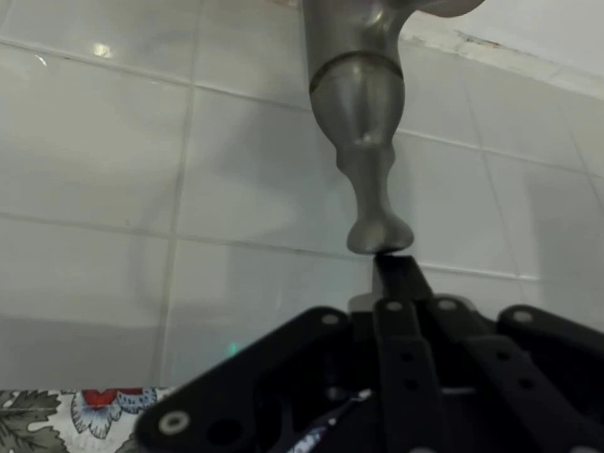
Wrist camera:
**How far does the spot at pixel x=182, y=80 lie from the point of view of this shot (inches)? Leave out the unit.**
11.7

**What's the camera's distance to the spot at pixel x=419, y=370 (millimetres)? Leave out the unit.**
92

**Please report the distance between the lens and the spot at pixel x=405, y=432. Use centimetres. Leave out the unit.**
7.3

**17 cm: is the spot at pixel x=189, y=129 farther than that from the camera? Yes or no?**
yes

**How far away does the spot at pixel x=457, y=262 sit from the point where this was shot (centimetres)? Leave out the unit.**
29.3

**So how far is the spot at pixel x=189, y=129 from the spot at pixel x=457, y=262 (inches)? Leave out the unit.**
7.3

